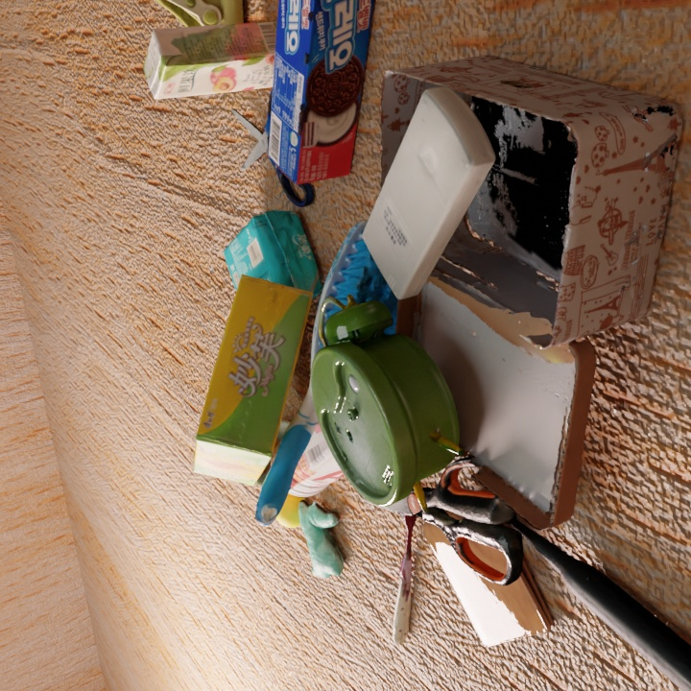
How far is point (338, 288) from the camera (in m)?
0.722
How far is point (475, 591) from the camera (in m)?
0.696
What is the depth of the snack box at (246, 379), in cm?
84.9
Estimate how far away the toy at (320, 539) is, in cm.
97.6
